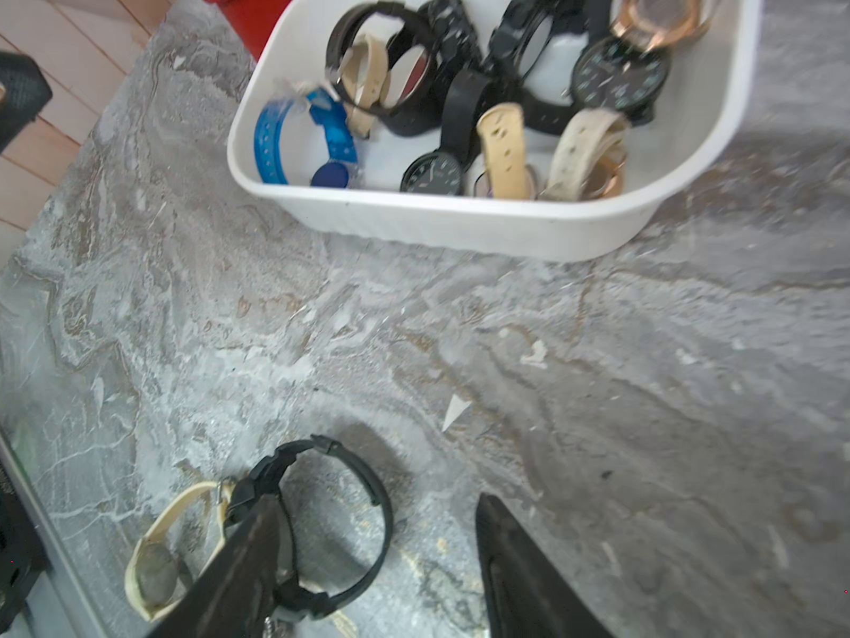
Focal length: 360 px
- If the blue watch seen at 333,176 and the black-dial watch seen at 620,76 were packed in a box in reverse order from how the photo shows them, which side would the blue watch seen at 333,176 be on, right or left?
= right
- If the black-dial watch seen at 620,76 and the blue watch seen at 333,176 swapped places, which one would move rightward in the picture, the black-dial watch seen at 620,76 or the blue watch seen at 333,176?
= the blue watch
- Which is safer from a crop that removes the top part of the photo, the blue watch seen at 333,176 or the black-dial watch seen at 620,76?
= the blue watch
